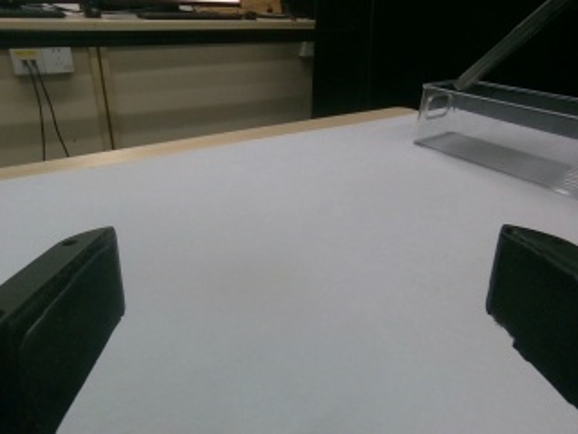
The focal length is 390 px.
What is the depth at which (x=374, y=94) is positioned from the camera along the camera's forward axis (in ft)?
5.13

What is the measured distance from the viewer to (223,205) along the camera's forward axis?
0.34 metres

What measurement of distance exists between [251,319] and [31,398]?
0.17 meters

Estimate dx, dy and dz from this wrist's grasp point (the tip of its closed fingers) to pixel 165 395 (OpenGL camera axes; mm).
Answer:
(-59, -73, -60)

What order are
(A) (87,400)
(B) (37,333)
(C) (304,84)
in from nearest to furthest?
(B) (37,333) < (A) (87,400) < (C) (304,84)

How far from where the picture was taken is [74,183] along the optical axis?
1.157 ft

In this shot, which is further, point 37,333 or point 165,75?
point 165,75

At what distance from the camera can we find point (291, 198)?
1.178 ft

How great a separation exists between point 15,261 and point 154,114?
4.596ft

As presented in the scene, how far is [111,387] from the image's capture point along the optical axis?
174mm

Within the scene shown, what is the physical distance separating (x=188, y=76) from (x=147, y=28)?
51.5 cm

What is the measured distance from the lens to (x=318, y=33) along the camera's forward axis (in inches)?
54.52

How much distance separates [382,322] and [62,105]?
1.43 metres

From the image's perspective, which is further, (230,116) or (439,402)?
(230,116)

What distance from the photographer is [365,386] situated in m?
0.19

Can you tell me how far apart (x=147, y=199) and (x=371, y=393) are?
0.24 m

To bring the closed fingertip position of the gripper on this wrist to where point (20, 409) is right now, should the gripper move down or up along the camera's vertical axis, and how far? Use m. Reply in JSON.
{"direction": "down", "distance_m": 0.022}

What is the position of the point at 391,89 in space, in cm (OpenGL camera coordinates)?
(38.1, 47.9, -149.4)

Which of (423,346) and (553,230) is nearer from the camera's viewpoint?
(423,346)

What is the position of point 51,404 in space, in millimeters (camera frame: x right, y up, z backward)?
(-40, -32, -64)

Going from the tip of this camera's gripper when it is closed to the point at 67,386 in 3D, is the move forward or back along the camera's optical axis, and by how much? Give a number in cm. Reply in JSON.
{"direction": "back", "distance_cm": 4.5}

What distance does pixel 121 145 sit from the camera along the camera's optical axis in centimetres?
149.7

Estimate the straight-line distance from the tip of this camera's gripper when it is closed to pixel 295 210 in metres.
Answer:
0.22

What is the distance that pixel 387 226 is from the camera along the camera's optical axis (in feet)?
1.06

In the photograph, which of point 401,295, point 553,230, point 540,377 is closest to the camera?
point 540,377

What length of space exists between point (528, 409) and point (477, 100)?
345 millimetres

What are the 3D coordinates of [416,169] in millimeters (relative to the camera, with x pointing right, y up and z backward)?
(139, 53, -440)
